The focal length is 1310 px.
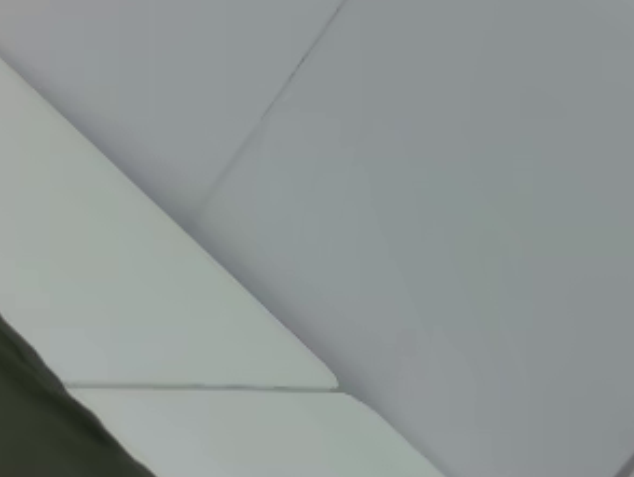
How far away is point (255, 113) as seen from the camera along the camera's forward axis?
3.450 ft

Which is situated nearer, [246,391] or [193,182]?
[246,391]

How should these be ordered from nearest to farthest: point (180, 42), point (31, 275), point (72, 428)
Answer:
point (72, 428) → point (31, 275) → point (180, 42)

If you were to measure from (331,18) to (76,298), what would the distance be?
0.362 meters

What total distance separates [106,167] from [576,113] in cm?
38.0

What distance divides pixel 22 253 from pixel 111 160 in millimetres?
333

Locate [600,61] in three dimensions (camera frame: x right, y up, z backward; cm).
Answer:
(19.8, 12.4, -93.7)

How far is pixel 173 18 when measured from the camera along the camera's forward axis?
1.089 meters

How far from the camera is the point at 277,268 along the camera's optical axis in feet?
3.390

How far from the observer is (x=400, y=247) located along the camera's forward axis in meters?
0.991

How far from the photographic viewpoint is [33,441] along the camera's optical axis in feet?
1.926

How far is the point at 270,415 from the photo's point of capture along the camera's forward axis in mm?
828

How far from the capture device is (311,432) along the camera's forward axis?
85.1 cm

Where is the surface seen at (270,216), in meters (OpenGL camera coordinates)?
(-0.037, 0.017, -1.040)

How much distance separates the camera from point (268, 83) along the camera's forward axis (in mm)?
1048

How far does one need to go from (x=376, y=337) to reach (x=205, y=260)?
0.492ft

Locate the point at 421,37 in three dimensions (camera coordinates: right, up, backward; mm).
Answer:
(78, 151, -995)

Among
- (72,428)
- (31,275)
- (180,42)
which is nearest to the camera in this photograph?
(72,428)

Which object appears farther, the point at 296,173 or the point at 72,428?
the point at 296,173

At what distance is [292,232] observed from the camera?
1.030m

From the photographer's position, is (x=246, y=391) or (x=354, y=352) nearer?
(x=246, y=391)

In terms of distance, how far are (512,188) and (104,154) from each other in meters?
0.357

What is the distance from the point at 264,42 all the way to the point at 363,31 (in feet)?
0.282
